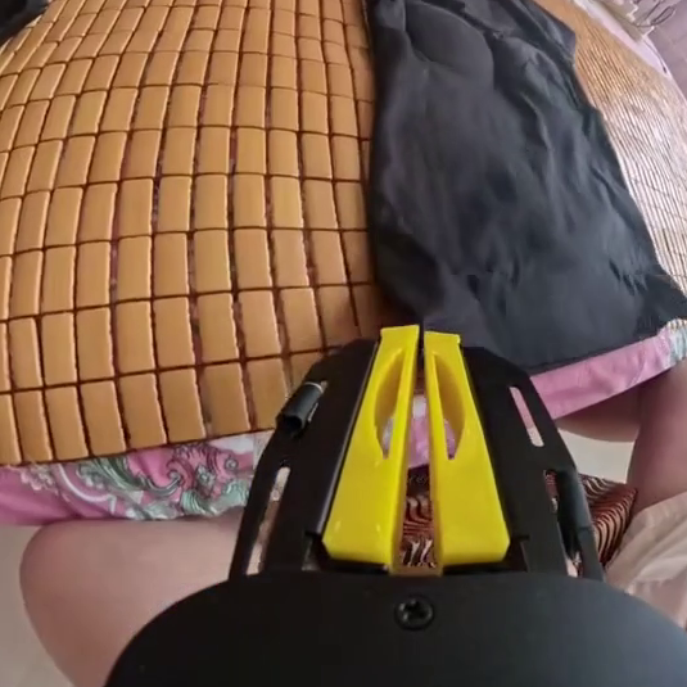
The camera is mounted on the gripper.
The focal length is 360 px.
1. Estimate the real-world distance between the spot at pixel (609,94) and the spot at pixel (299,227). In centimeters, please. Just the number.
65.9
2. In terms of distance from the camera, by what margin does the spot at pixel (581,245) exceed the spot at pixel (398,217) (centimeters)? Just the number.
6.6
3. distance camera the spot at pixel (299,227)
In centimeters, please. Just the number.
23.6
